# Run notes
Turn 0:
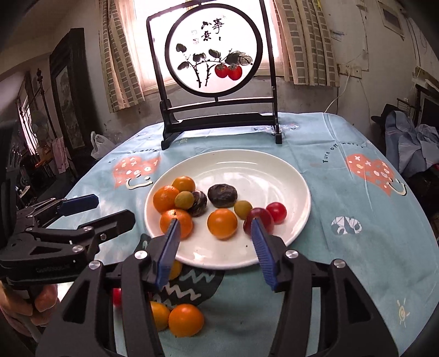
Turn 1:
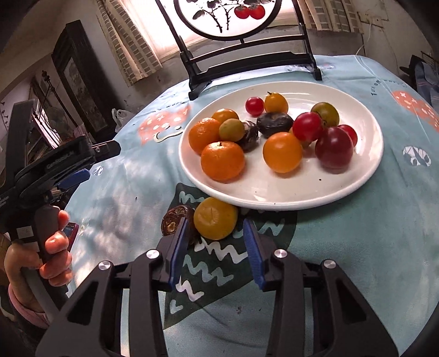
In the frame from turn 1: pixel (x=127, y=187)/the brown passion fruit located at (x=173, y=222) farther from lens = pixel (x=127, y=187)
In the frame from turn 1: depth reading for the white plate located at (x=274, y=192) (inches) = 5.8
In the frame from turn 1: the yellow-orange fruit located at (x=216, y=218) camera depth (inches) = 5.3
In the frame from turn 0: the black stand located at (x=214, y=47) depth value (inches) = 14.2
